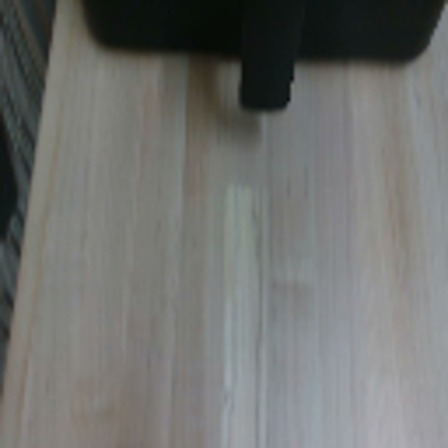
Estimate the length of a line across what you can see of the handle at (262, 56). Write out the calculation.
Physical span ≈ 3.3 cm
Edge pixels: (243, 56), (295, 56)
Span in the image = 295 − 243 = 52 px
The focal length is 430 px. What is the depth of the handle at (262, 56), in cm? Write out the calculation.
Depth = focal length × physical span ÷ span in the image = 430 × 3.3 ÷ 52 = 27.3 cm
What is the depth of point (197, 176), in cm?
33.9
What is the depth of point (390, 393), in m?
0.30
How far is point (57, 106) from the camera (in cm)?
35.7
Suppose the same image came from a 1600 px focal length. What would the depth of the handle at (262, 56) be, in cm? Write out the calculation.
Depth = focal length × physical span ÷ span in the image = 1600 × 3.3 ÷ 52 = 101.5 cm
